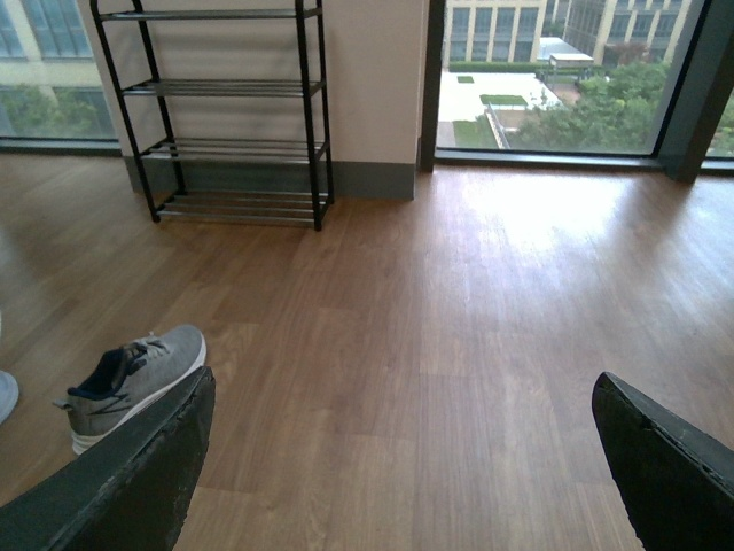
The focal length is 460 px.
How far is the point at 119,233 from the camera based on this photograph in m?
1.284

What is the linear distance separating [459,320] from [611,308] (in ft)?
1.073

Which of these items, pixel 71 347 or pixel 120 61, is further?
pixel 120 61

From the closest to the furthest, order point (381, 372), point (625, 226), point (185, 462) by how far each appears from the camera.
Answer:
point (185, 462), point (381, 372), point (625, 226)

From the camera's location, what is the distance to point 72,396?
0.657 meters

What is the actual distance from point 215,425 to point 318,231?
67.7 cm

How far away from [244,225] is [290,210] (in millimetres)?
153

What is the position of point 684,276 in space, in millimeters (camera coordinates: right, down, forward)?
(731, -11, 1045)

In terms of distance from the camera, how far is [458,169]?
66.48 inches

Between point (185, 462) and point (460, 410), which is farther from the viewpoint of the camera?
point (460, 410)

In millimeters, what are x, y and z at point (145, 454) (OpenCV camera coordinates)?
(-35, 27, 72)

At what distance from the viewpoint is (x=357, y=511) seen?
59.7 centimetres

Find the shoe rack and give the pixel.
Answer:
(219, 109)

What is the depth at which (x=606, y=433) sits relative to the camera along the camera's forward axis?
0.315 ft

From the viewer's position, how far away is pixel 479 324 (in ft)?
2.981

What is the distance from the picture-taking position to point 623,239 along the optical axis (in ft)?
3.942

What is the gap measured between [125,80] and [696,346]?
1587 millimetres

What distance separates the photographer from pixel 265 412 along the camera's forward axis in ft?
2.403
